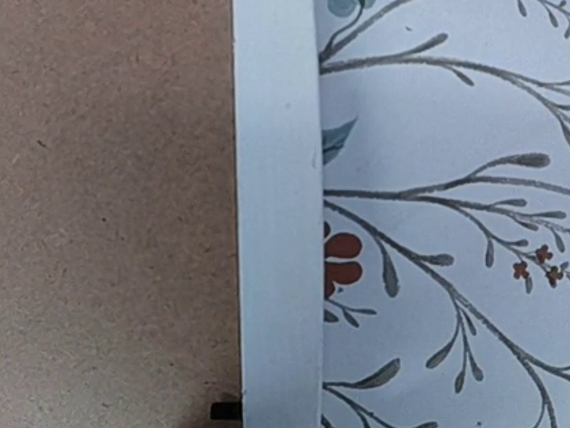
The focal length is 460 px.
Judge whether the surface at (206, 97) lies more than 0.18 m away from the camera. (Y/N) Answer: N.
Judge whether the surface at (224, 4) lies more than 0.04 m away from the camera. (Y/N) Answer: Y.
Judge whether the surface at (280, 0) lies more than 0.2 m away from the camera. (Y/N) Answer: N.
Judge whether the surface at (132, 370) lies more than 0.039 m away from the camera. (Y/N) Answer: Y.
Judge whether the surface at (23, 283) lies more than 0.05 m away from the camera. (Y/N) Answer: Y.
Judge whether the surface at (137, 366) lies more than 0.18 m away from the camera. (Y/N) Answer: N.
